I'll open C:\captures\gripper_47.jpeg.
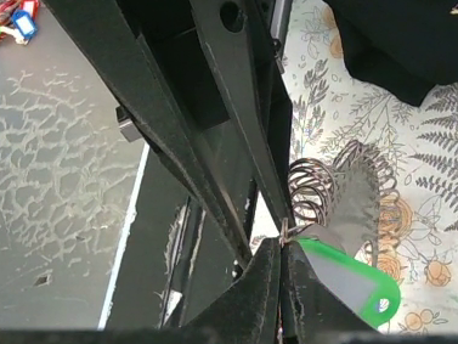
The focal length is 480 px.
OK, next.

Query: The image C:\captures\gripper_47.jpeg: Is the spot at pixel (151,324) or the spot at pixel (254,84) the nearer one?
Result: the spot at pixel (254,84)
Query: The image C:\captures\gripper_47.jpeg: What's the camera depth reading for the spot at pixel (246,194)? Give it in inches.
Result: 16.7 in
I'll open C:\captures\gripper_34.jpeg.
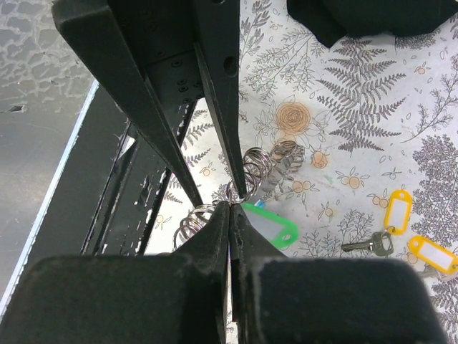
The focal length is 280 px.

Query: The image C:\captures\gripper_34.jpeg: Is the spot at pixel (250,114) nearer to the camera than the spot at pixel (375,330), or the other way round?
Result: the spot at pixel (375,330)
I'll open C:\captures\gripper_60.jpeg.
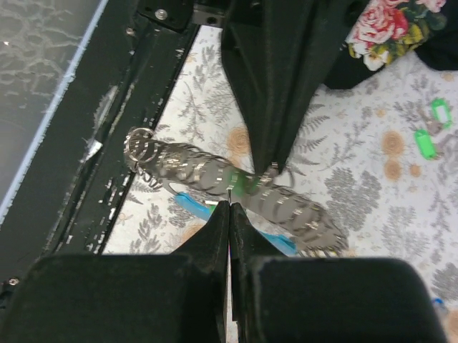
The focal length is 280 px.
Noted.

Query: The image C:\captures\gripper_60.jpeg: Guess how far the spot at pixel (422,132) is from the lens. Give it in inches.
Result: 17.2 in
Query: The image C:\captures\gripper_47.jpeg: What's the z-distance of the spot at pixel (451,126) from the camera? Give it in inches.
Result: 14.3 in
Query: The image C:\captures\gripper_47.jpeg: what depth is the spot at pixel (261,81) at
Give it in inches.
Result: 7.6 in
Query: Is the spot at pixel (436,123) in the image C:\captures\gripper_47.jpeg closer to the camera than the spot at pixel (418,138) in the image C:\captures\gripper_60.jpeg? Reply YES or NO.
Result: YES
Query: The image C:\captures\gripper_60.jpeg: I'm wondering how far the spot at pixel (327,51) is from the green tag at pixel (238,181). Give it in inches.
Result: 3.0 in
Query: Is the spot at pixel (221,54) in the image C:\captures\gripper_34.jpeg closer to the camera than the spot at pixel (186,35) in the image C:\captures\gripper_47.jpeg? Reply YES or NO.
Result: YES
